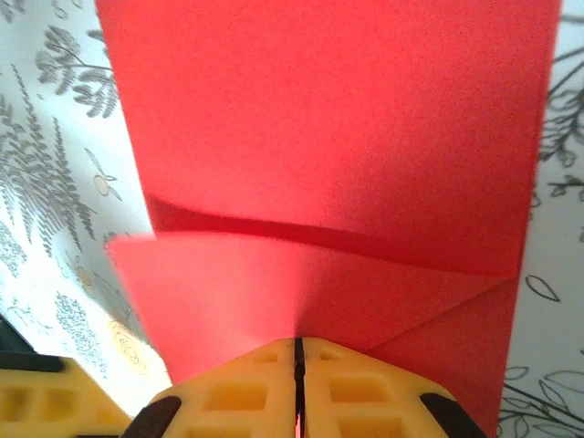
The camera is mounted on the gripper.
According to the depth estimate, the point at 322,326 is 9 centimeters from the camera.
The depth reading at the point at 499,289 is 6 centimeters.
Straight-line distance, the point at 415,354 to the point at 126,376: 17 centimeters.
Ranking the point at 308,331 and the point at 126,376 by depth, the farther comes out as the point at 126,376.
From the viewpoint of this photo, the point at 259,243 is 9 centimeters away.
